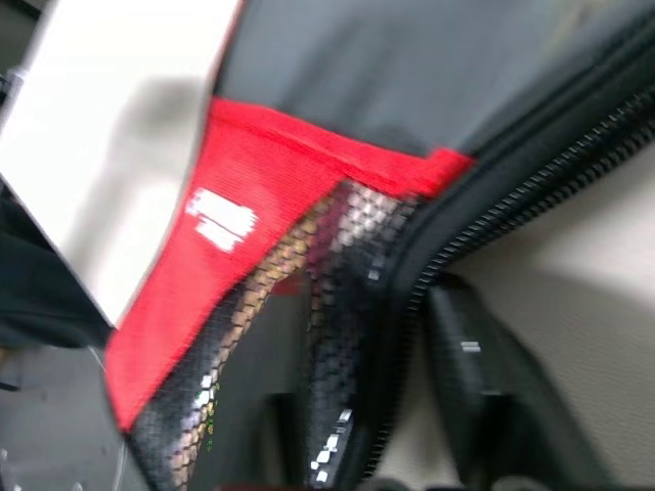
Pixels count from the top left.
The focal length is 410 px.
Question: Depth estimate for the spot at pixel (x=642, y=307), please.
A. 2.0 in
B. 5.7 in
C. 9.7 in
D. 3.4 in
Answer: D

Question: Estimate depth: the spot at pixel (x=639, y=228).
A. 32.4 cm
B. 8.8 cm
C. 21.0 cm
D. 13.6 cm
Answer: B

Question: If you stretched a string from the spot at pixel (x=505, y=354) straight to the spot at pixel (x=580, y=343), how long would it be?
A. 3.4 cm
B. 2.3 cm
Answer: A

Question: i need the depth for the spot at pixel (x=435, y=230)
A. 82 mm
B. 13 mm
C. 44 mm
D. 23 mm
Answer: A

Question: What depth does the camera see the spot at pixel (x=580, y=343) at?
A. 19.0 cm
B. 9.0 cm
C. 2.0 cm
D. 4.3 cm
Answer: B

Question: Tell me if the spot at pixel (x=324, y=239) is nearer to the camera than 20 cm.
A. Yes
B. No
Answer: A

